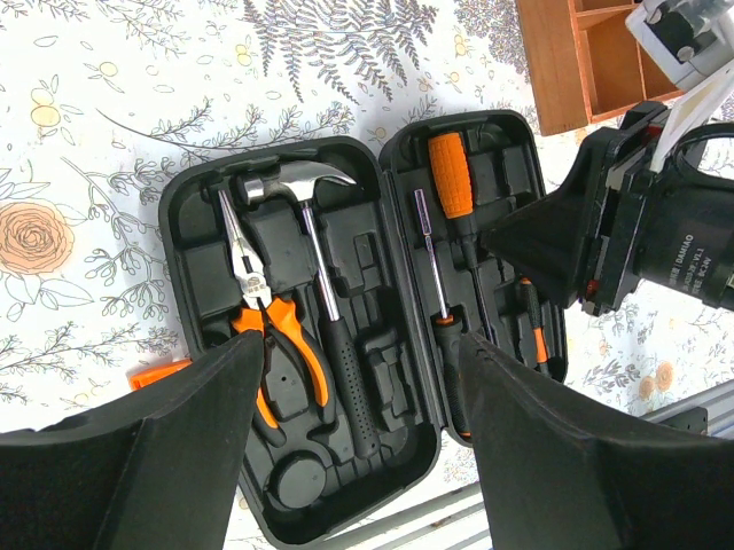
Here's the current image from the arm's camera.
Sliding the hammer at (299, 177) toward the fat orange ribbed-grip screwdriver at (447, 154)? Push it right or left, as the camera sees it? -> right
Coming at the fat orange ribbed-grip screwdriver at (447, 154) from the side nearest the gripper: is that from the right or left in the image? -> left
